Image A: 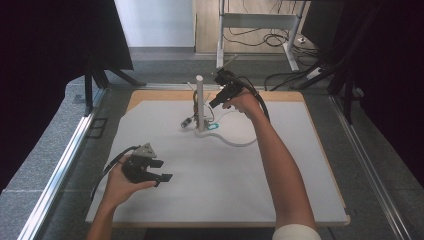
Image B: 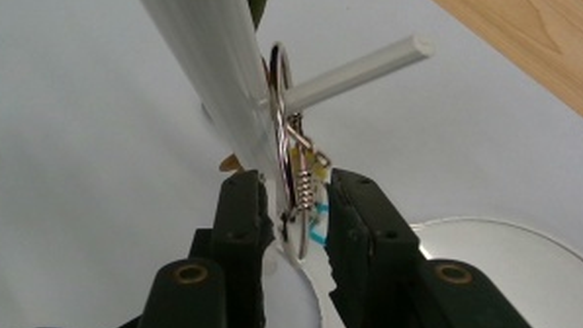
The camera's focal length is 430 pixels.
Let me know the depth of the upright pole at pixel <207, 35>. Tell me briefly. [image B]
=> Maybe 3.5in.
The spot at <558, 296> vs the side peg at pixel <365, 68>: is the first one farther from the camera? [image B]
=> yes
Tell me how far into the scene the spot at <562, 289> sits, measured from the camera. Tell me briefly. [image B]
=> Somewhere near 9.3in.
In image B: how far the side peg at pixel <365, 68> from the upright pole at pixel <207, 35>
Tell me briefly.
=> Roughly 1.9in.
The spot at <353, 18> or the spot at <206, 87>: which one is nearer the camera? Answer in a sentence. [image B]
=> The spot at <206, 87> is closer to the camera.
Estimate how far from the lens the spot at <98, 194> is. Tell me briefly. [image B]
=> About 11.1in from the camera.
